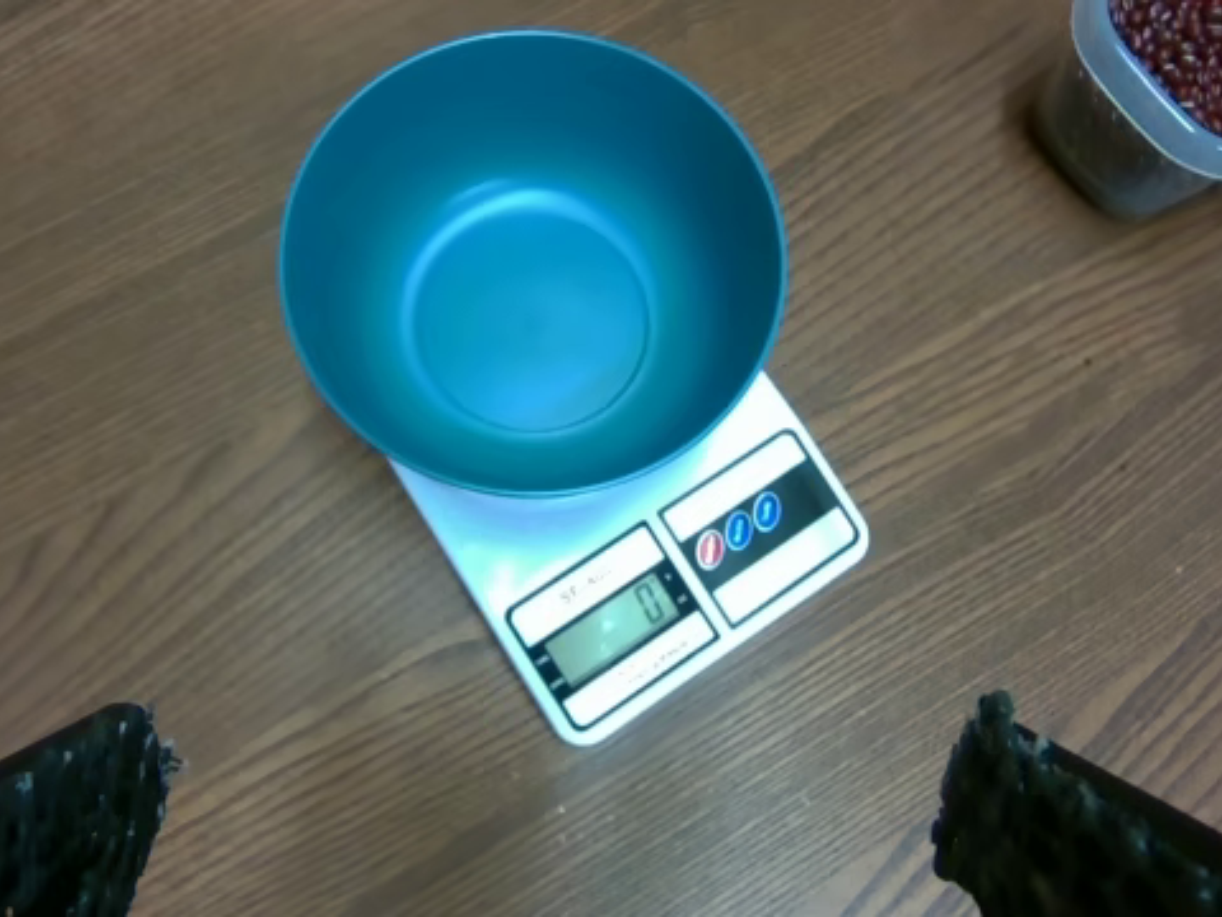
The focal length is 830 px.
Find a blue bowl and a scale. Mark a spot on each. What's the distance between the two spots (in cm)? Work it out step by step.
Blue bowl: at (533, 233), depth ~ 34.3 cm
Scale: at (630, 576), depth ~ 32.9 cm
Difference across the image ~ 14.6 cm
Depth difference = 34.3 - 32.9 = 1.4 cm
Distance = sqrt(difference across the image**2 + depth difference**2) = sqrt(14.6**2 + 1.4**2) = 14.7 cm
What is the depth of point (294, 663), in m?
0.334
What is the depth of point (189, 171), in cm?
38.9
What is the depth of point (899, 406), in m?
0.375
